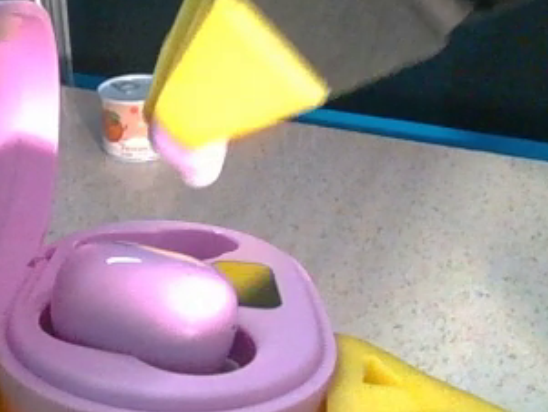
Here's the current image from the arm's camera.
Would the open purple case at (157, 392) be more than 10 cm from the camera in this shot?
no

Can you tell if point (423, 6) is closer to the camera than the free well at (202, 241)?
no

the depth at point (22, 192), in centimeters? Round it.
10

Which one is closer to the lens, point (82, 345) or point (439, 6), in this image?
point (82, 345)

